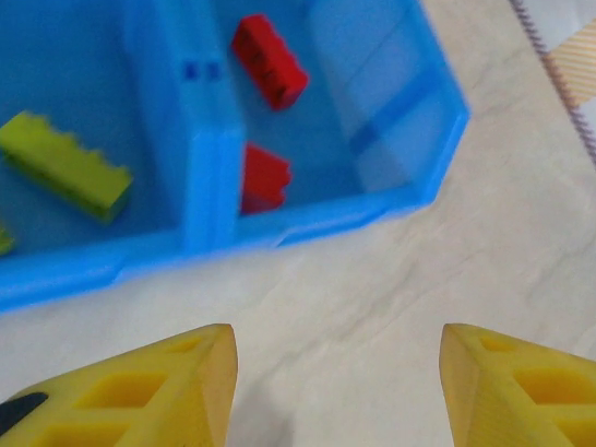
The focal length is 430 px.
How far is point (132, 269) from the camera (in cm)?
19.7
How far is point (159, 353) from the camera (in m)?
0.075
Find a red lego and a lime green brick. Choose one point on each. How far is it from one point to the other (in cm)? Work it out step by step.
Red lego: pixel (264, 54), depth ≈ 31.0 cm
Lime green brick: pixel (48, 154), depth ≈ 21.3 cm
Difference in the image plane ≈ 12.2 cm
Depth difference = 31.0 − 21.3 = 9.7 cm
Total distance = √(difference in the image plane² + depth difference²) = √(12.2² + 9.7²) = 15.6 cm
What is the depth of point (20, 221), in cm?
22.4
